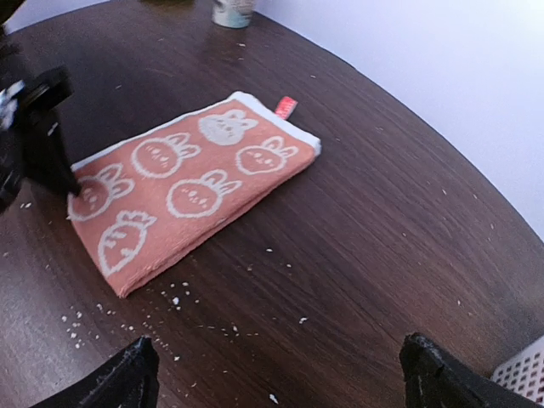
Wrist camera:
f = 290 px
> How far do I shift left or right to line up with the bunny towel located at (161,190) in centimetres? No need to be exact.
10 cm left
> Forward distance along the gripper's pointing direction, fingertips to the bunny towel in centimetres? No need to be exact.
16 cm
